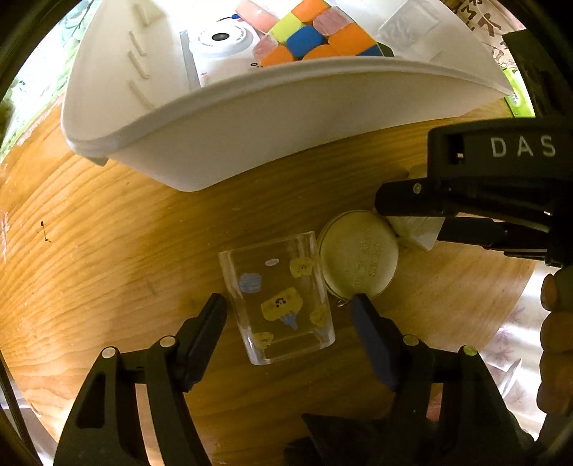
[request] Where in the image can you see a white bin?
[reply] (x=250, y=133)
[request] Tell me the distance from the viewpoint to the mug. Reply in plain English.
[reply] I don't see any mug in this image.
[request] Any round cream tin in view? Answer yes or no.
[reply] yes
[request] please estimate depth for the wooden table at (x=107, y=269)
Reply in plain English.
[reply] That's 4.2 inches.
